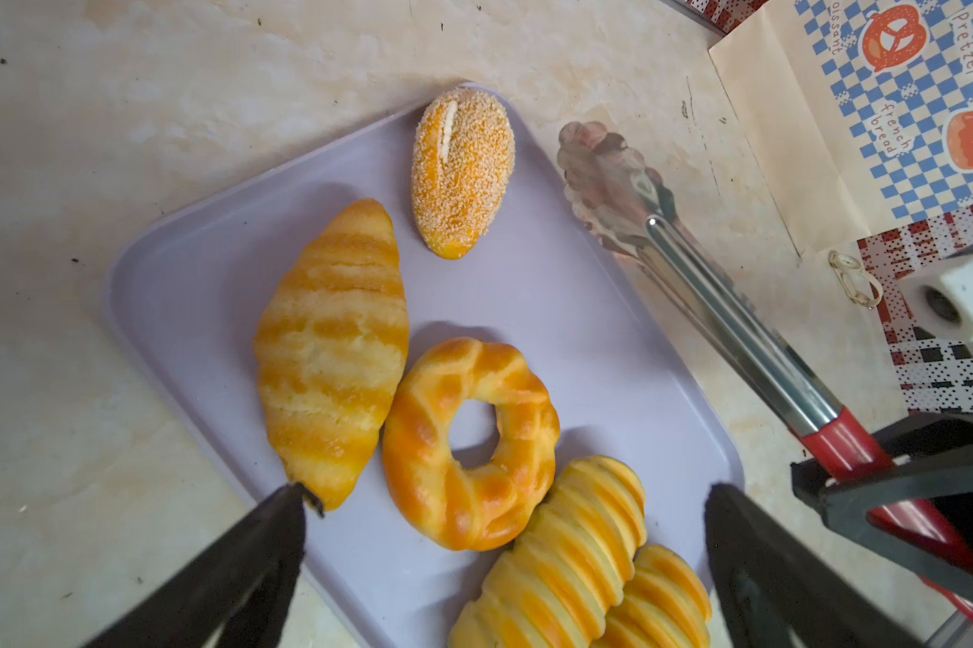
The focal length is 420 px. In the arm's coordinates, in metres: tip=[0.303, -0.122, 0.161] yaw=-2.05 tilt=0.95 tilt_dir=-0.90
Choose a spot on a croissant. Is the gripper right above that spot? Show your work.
Croissant: pixel (332, 347)
Spot straight below the gripper: (364, 478)
Gap right in the image ≈ -0.025 m
Gap up in the image ≈ 0.050 m
Image right, in the arm's axes = (cos(yaw), sin(yaw)) = (cos(-2.05), sin(-2.05)) = (-0.461, -0.887)
Image up, in the arm's axes = (-sin(yaw), cos(yaw)) = (0.887, -0.461)
Move = gap right · image right + gap up · image up = -0.025 · (-0.461, -0.887) + 0.050 · (0.887, -0.461) = (0.056, -0.001) m
New position = tip + move = (0.303, -0.122) + (0.056, -0.001) = (0.359, -0.123) m
Length of the move = √(0.056² + (-0.001)²) = 0.056 m
Lined up (within 0.02 m)? 0.056 ≥ 0.02, so no
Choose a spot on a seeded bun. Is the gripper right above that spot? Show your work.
Seeded bun: pixel (461, 173)
Spot straight below the gripper: (364, 478)
Gap right in the image ≈ 0.030 m
Gap up in the image ≈ 0.149 m
Image right, in the arm's axes = (cos(yaw), sin(yaw)) = (cos(-2.05), sin(-2.05)) = (-0.461, -0.887)
Image up, in the arm's axes = (-sin(yaw), cos(yaw)) = (0.887, -0.461)
Move = gap right · image right + gap up · image up = 0.030 · (-0.461, -0.887) + 0.149 · (0.887, -0.461) = (0.118, -0.095) m
New position = tip + move = (0.303, -0.122) + (0.118, -0.095) = (0.421, -0.217) m
Length of the move = √(0.118² + (-0.095)²) = 0.151 m
Lined up (within 0.02 m)? 0.151 ≥ 0.02, so no
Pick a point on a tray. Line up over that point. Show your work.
Tray: pixel (578, 301)
Spot straight below the gripper: (364, 478)
Gap right in the image ≈ 0.152 m
Gap up in the image ≈ 0.108 m
Image right, in the arm's axes = (cos(yaw), sin(yaw)) = (cos(-2.05), sin(-2.05)) = (-0.461, -0.887)
Image up, in the arm's axes = (-sin(yaw), cos(yaw)) = (0.887, -0.461)
Move = gap right · image right + gap up · image up = 0.152 · (-0.461, -0.887) + 0.108 · (0.887, -0.461) = (0.026, -0.185) m
New position = tip + move = (0.303, -0.122) + (0.026, -0.185) = (0.329, -0.307) m
Length of the move = √(0.026² + (-0.185)²) = 0.187 m
Lined up already (within 0.02 m)? 0.187 ≥ 0.02, so no
